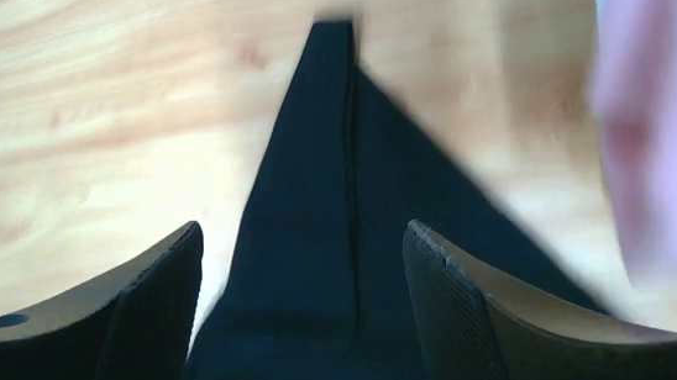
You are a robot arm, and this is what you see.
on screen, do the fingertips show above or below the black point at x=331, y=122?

Below

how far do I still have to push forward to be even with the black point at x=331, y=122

10.6 centimeters

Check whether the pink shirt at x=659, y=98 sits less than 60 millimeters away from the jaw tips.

No

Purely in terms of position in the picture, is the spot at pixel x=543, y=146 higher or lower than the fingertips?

Higher

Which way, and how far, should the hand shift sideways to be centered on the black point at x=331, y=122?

Right: 1.4 centimeters

